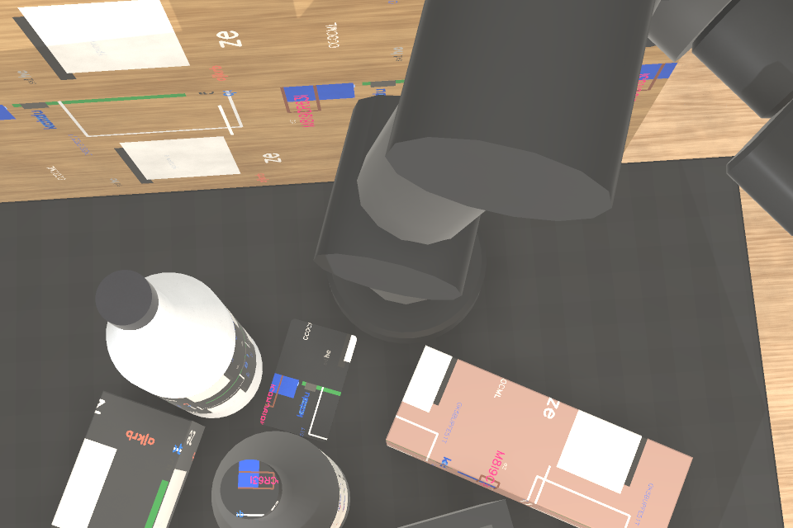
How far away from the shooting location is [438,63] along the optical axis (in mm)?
454

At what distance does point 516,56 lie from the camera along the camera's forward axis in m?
0.44

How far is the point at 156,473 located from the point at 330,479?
0.19m

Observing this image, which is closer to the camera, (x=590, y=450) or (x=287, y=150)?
(x=590, y=450)

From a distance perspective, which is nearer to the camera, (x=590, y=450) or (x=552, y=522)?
(x=590, y=450)

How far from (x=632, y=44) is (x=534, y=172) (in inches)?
2.59

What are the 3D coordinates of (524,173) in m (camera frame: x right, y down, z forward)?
(0.050, -0.035, 0.458)

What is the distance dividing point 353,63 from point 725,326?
42.1 centimetres

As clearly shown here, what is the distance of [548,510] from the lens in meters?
0.83

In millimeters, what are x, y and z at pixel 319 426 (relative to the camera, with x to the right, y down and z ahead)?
(-60, 125, 900)

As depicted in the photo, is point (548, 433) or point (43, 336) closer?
point (548, 433)

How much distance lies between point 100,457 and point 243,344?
142mm

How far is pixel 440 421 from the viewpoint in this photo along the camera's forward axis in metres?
0.83

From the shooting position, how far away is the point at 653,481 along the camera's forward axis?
820 mm

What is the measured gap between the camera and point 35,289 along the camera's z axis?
3.035ft

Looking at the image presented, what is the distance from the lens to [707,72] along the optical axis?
173.4 cm

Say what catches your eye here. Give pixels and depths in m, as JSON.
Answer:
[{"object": "box", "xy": [535, 448], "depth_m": 0.826}]

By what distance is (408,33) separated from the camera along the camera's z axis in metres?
1.03
